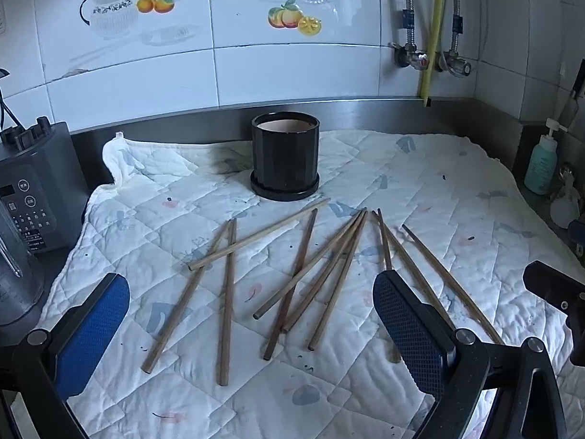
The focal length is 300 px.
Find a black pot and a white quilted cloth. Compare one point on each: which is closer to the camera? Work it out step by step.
Black pot: at (285, 138), depth ≈ 40.5 cm
White quilted cloth: at (338, 409), depth ≈ 18.1 cm
Comparison: 18.1 < 40.5
Closer: white quilted cloth
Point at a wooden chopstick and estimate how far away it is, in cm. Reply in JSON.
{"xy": [431, 257], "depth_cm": 30.7}
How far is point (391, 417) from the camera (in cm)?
16.4
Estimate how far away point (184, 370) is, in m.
0.222
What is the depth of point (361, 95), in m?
0.557
